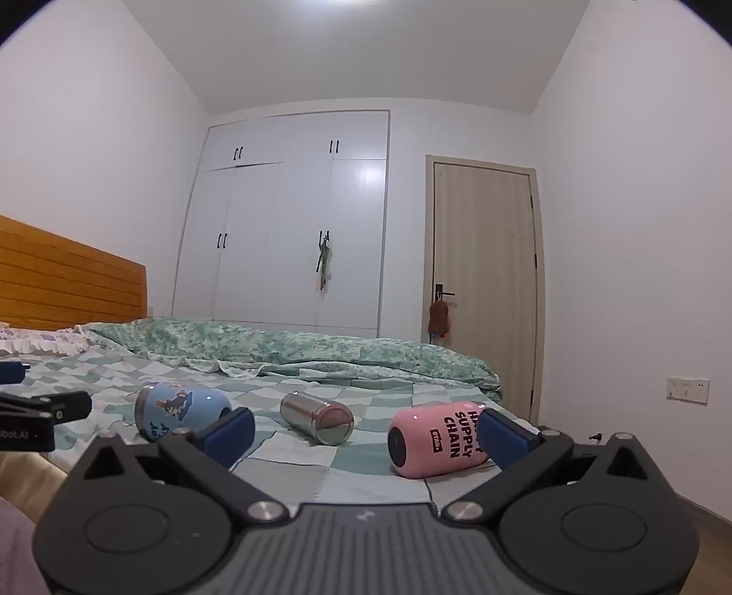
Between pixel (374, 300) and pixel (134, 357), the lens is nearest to pixel (134, 357).
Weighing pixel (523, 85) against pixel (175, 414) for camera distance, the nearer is pixel (175, 414).
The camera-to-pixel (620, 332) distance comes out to 4.6 ft.
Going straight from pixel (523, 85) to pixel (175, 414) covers 10.3 ft.
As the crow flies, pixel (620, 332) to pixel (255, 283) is 7.9 ft.
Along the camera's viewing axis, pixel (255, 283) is 8.0 ft out.
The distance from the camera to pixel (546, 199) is 7.3 ft.
